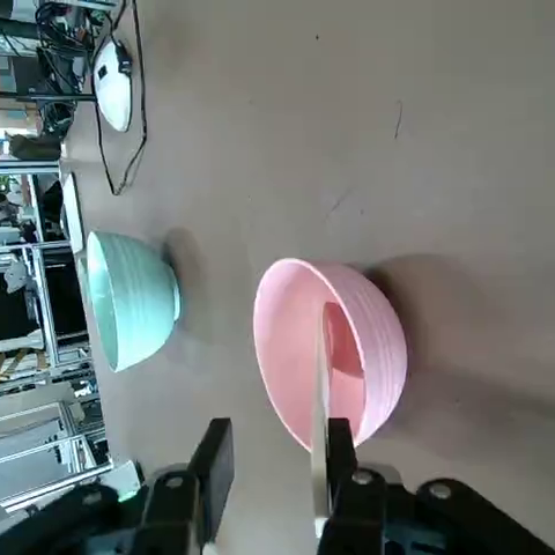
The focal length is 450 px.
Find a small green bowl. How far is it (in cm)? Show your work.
Pixel: (133, 286)
Edge pixels: (120, 234), (149, 355)
Apparent size = sqrt((149 - 120)^2 + (355 - 234)^2) = 124 px
Real size ≈ 16.6 cm
Distance = focal length * real size / apparent size = 450 * 16.6 / 124 = 60.2 cm
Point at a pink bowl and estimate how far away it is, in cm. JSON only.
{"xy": [367, 335], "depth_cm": 22.1}
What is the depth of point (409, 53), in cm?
23.7
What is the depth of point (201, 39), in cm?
45.5
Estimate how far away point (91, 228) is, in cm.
122.2
